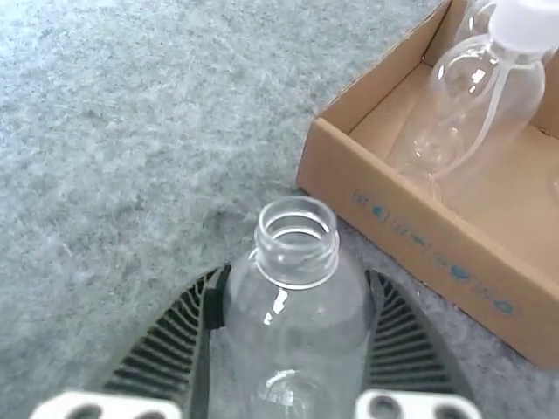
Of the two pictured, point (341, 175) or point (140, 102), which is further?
point (140, 102)

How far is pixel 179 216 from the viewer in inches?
9.38

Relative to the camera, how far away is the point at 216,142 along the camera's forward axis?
271mm

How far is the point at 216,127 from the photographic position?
27.8cm

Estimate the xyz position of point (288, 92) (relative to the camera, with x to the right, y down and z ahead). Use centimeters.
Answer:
(0.1, -9.2, 30.6)

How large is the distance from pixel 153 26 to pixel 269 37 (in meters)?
0.096

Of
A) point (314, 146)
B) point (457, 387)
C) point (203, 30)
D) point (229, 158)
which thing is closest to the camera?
point (457, 387)

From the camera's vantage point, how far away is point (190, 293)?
119mm

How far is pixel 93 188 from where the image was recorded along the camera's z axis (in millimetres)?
241

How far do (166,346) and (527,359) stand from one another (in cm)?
21.3

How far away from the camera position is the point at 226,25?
0.338m

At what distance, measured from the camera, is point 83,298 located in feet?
0.680

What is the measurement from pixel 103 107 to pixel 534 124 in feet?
1.048

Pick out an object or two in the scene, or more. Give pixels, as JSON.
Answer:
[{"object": "clear bottle", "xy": [297, 305]}]

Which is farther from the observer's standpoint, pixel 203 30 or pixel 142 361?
pixel 203 30

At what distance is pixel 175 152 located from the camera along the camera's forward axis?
26.2 centimetres

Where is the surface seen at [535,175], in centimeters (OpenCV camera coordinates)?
(17.7, -2.5, 28.2)

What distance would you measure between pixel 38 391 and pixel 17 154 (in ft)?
0.474
